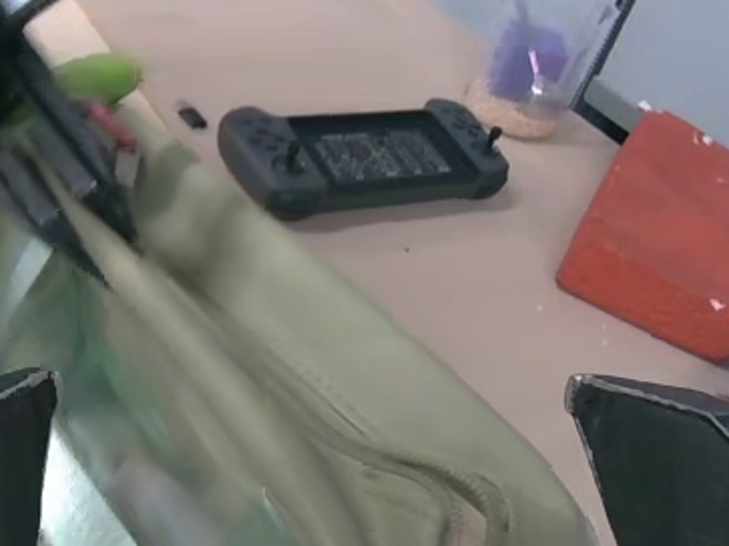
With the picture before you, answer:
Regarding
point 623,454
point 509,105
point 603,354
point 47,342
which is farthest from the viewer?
point 509,105

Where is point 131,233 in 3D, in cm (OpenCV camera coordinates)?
(-6.9, -1.2, 23.1)

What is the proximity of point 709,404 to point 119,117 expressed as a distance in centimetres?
21.0

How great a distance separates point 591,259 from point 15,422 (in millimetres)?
489

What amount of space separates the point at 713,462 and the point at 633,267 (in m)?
0.47

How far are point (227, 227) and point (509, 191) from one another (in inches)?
17.09

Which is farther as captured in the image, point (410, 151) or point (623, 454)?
point (410, 151)

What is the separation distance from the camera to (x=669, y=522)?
0.280 ft

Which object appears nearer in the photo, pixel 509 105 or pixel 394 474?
pixel 394 474

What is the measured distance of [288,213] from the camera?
516 mm

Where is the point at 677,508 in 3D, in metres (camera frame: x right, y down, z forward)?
(0.031, 0.024, 0.084)

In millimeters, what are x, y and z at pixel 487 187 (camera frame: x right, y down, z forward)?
(90, -63, 614)

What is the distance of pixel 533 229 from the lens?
0.60 m

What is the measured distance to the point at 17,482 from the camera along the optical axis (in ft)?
0.26

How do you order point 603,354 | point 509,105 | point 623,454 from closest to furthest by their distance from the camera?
point 623,454 < point 603,354 < point 509,105

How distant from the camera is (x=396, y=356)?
0.21 meters

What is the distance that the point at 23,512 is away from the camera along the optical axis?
8.0 centimetres

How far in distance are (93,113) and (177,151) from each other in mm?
29

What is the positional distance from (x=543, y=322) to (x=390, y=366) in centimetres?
32.5

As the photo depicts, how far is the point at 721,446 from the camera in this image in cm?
7.8

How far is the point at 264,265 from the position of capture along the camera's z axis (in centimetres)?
22.8

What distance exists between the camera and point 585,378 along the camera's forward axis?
4.18 inches
